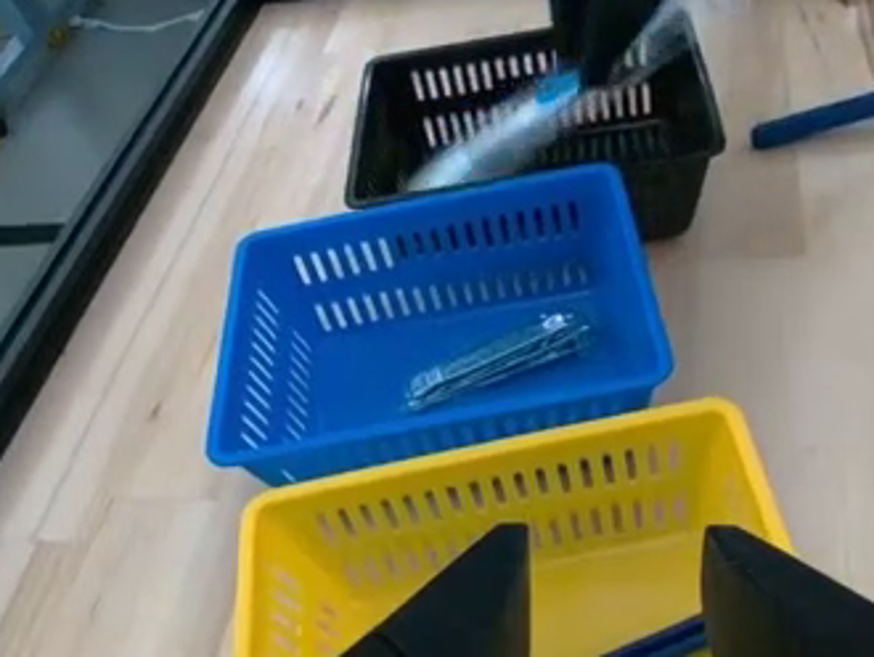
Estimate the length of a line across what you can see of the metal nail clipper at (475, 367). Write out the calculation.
Actual size: about 7.6 cm
Opposite edges: (408, 394), (585, 323)
Size in the image = sqrt((585 - 408)^2 + (394 - 323)^2) = 191 px
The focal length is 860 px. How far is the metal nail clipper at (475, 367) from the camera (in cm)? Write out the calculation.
Depth = focal length * actual size / size in the image = 860 * 7.6 / 191 = 34.2 cm
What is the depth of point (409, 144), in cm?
43.0
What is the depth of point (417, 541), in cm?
28.2
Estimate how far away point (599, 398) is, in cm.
27.0
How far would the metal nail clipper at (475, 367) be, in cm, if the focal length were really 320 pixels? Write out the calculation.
Depth = focal length * actual size / size in the image = 320 * 7.6 / 191 = 12.7 cm
